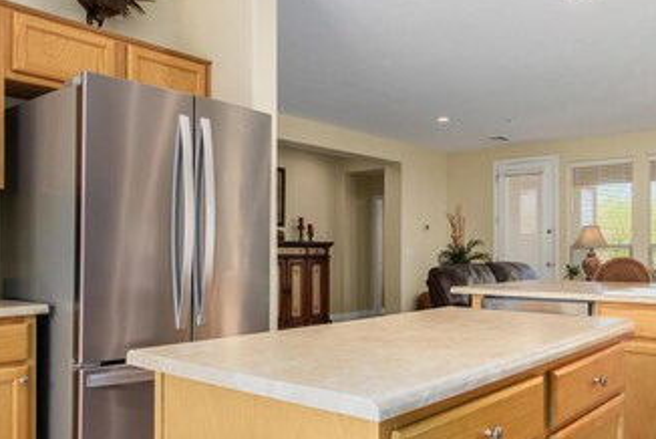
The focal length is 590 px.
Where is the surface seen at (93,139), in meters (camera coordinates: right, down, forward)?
(-0.83, -0.28, 2.22)

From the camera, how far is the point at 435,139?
8041 mm

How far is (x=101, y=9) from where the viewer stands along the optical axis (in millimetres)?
2869

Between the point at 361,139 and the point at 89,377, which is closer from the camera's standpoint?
the point at 89,377

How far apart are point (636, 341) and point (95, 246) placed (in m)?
2.33

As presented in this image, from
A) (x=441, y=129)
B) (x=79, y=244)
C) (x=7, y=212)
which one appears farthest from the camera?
(x=441, y=129)

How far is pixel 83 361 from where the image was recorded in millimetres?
2193

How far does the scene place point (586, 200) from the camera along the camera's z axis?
767 cm

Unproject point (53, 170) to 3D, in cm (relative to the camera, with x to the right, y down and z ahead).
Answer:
(-102, -18, 235)

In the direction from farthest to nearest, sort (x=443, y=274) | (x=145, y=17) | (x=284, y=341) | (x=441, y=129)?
(x=441, y=129) > (x=443, y=274) > (x=145, y=17) > (x=284, y=341)

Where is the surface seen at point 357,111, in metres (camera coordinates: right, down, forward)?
(0.34, -1.15, 6.45)

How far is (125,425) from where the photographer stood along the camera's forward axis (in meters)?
2.28

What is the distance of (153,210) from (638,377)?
7.31ft

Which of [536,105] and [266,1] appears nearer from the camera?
[266,1]

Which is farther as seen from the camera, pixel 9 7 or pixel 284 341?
pixel 9 7

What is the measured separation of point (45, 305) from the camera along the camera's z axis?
7.59ft

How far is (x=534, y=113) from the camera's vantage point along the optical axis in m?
6.38

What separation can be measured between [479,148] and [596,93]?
10.4ft

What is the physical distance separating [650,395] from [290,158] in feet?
21.0

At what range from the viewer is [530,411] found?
1237 millimetres

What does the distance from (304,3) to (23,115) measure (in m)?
1.81

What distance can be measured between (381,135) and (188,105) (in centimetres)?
554

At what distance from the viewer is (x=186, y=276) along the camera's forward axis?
2406 millimetres
